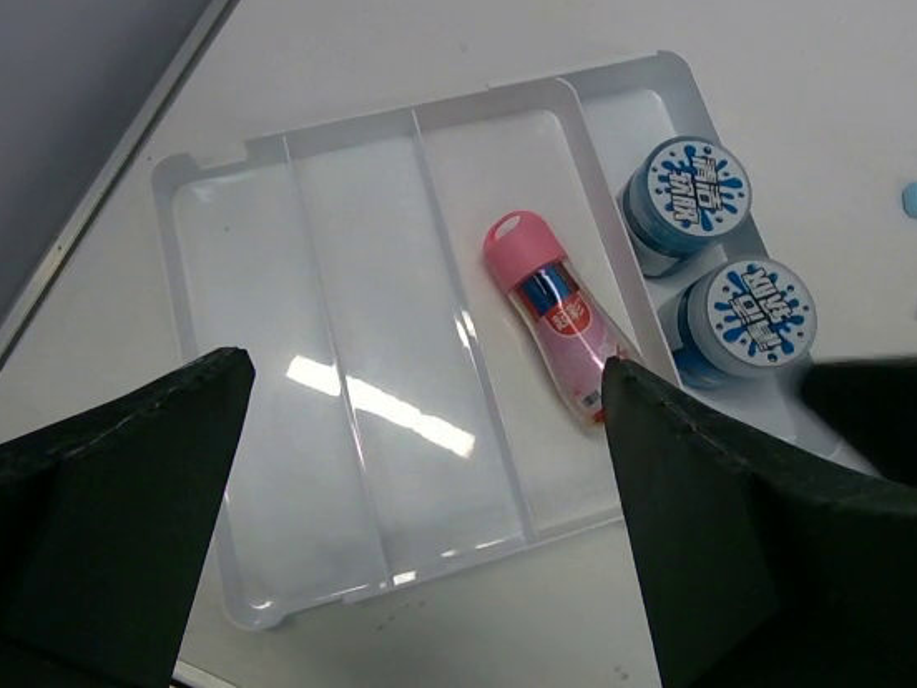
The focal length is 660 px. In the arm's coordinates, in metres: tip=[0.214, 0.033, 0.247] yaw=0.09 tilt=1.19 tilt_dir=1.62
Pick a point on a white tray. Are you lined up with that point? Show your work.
White tray: pixel (412, 451)
Where the gripper would land if it went straight down: (395, 449)
Gap right in the picture ≈ 0.010 m
Gap up in the picture ≈ -0.001 m
Picture right, in the arm's axes = (cos(yaw), sin(yaw)) = (cos(0.09), sin(0.09)) = (0.996, 0.090)
Picture up, in the arm's axes = (-sin(yaw), cos(yaw)) = (-0.090, 0.996)
Move = gap right * picture right + gap up * picture up = 0.010 * (0.996, 0.090) + (-0.001) * (-0.090, 0.996) = (0.010, 0.000) m
New position = tip + move = (0.214, 0.033) + (0.010, 0.000) = (0.224, 0.033) m
Distance to move = sqrt(0.010^2 + 0.000^2) = 0.010 m
Lined up (within 0.02 m)? 0.010 < 0.02, so yes
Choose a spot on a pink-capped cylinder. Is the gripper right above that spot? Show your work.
Pink-capped cylinder: pixel (575, 334)
Where the gripper would land if it went straight down: (395, 449)
Gap right in the picture ≈ 0.096 m
Gap up in the picture ≈ 0.061 m
Picture right, in the arm's axes = (cos(yaw), sin(yaw)) = (cos(0.09), sin(0.09)) = (0.996, 0.090)
Picture up, in the arm's axes = (-sin(yaw), cos(yaw)) = (-0.090, 0.996)
Move = gap right * picture right + gap up * picture up = 0.096 * (0.996, 0.090) + 0.061 * (-0.090, 0.996) = (0.090, 0.069) m
New position = tip + move = (0.214, 0.033) + (0.090, 0.069) = (0.304, 0.102) m
Distance to move = sqrt(0.090^2 + 0.069^2) = 0.113 m
Lined up (within 0.02 m)? 0.113 >= 0.02, so no
